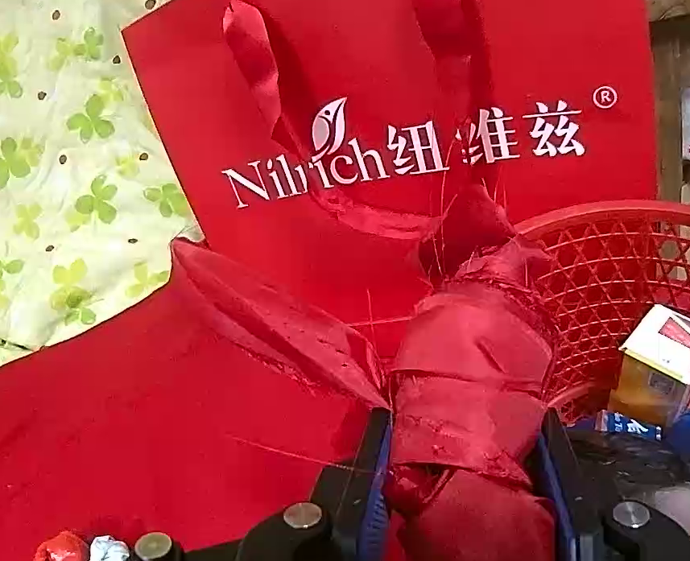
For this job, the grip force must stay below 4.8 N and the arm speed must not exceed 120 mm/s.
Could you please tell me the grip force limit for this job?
The grip force must stay below 4.8 N.
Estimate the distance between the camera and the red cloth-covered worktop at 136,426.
about 50.2 centimeters
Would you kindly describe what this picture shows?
A gripper's jaws hold a bundle wrapped in red fabric in front of a red bag with white lettering, with a red basket of items on the right and a clover-patterned cloth at the upper left.
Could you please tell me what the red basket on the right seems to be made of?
The red basket seems to be made of plastic.
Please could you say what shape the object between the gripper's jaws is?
It is roughly cylindrical, with a gathered, narrower top.
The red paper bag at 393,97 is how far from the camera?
about 28.9 centimeters
